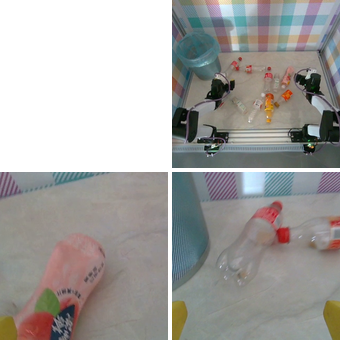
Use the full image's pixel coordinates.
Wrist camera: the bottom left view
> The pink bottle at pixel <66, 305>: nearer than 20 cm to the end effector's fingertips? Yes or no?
Yes.
